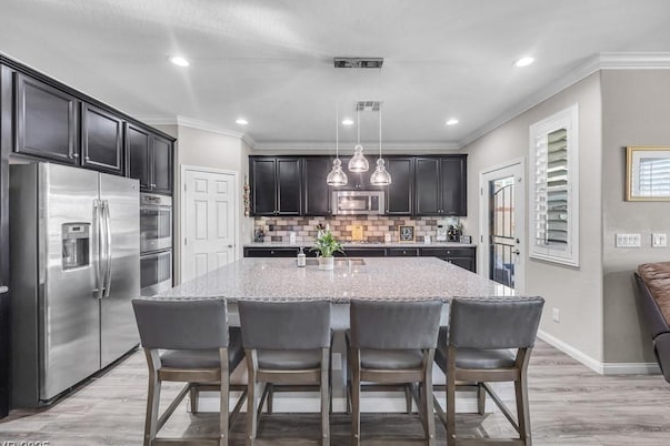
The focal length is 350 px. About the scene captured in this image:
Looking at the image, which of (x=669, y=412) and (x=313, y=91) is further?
(x=313, y=91)

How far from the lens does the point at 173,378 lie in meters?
1.73

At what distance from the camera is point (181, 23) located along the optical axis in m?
2.31

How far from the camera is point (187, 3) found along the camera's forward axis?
2103mm

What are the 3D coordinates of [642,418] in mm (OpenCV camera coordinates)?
(1953, 1244, 2197)

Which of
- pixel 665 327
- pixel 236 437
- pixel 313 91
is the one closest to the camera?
pixel 236 437

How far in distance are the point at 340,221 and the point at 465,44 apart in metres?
3.71

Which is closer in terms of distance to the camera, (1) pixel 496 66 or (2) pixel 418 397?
(2) pixel 418 397

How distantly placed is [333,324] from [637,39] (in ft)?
9.70

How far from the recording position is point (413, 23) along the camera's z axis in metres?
2.28

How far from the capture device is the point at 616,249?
9.17ft

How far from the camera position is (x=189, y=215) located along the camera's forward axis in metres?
4.56

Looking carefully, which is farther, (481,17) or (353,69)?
(353,69)

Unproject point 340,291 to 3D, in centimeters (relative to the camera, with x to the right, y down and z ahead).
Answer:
(3, 39, 202)

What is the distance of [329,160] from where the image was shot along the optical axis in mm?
5720

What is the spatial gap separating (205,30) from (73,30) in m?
0.88

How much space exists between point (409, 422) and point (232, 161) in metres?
4.03

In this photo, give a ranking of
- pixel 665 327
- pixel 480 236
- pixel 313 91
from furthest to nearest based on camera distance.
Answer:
pixel 480 236 > pixel 313 91 > pixel 665 327

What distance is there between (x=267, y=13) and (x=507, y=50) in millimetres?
1765

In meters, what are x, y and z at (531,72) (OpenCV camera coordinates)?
(1.71, -1.30, 3.03)

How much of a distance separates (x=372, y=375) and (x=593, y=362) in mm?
2351

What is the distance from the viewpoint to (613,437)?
2018 millimetres

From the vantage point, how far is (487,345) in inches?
65.0
